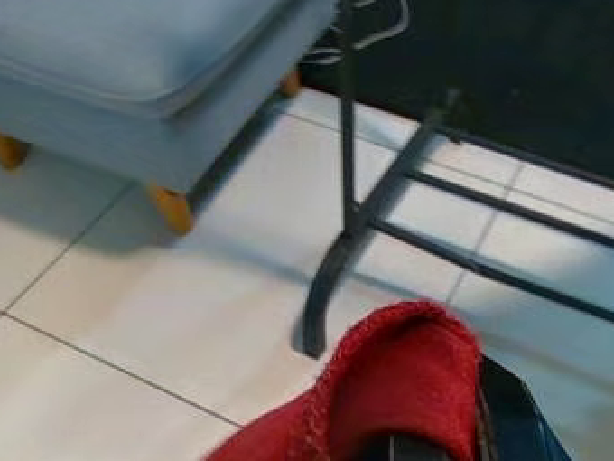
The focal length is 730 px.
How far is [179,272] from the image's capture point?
112.0cm

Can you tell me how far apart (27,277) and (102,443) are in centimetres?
32.2

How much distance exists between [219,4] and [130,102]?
0.173 metres

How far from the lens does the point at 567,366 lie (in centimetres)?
94.7

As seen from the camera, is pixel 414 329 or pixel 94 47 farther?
pixel 94 47

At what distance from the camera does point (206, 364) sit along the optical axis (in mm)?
1005

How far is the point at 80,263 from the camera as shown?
1152 mm

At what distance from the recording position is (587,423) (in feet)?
2.920

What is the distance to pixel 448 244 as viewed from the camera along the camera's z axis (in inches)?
43.92

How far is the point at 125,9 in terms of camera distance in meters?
0.929

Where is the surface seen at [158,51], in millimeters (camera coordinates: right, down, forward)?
(-171, -207, 896)

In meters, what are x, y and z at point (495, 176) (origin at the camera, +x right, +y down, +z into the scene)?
(0.319, -0.091, 1.216)

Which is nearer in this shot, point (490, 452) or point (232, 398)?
point (490, 452)

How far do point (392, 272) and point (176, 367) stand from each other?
1.107 ft

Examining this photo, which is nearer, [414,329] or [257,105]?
[414,329]

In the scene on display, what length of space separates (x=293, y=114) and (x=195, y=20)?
0.446 m

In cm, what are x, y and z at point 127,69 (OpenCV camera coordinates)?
(-20.4, -18.3, 88.8)

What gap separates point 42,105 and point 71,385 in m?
0.366

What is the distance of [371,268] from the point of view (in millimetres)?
1093

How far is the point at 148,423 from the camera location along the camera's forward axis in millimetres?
951
